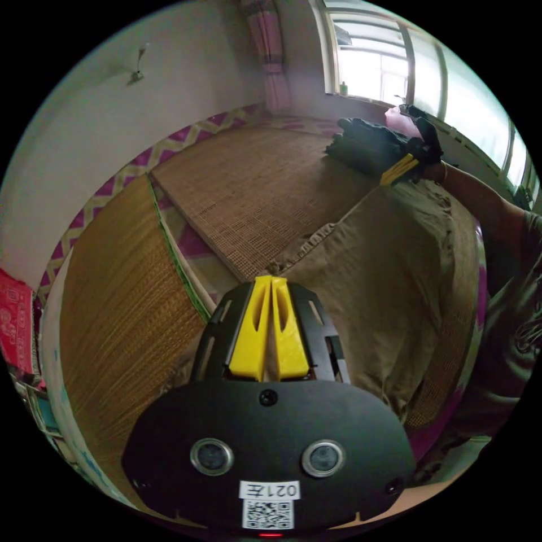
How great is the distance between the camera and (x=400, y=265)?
367mm

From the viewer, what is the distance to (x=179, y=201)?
0.659 m

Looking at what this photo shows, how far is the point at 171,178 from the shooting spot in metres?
0.841

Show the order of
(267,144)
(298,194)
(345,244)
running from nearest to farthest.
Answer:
1. (345,244)
2. (298,194)
3. (267,144)

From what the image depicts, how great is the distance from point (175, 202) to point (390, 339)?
99.5cm

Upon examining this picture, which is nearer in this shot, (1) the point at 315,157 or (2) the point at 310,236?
(2) the point at 310,236

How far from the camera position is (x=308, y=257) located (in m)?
0.405

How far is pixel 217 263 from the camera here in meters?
0.479

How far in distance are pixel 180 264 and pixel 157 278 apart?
0.092 meters

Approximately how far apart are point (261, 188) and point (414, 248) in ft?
2.028

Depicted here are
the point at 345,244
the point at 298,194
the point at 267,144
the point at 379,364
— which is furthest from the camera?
the point at 267,144

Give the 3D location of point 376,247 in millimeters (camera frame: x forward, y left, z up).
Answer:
(400, -292, 83)

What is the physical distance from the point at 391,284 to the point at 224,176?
86.5 centimetres

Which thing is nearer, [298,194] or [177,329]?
[177,329]

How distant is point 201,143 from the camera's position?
1229 mm

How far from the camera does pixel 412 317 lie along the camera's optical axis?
0.305 meters

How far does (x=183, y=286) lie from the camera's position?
422 mm

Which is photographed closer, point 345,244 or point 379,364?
point 379,364

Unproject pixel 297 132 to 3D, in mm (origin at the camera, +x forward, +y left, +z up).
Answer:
(1026, -192, 1222)

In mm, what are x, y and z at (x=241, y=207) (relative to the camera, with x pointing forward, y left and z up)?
(566, 125, 259)

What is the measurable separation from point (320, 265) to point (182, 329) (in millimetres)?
394

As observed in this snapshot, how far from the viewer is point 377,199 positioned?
50.2cm

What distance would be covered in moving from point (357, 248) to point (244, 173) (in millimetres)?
649
